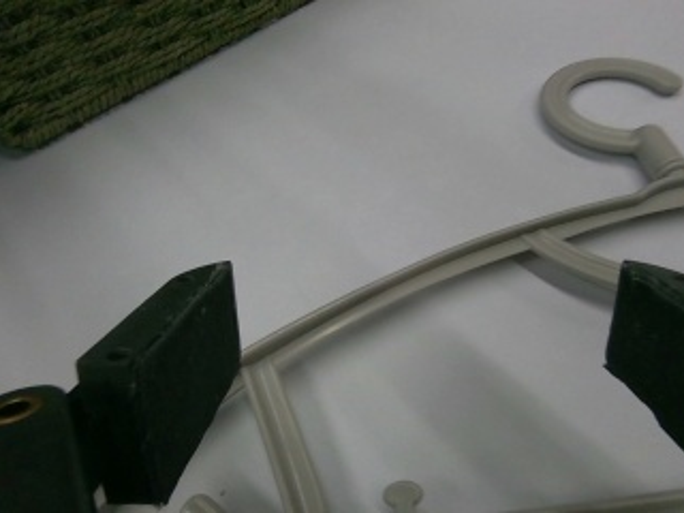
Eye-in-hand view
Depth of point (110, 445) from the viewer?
65 mm
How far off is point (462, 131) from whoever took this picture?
203 mm
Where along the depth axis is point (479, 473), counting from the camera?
126 mm
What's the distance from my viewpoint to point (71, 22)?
227 mm
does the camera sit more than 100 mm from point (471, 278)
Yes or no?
yes
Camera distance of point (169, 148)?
234 mm
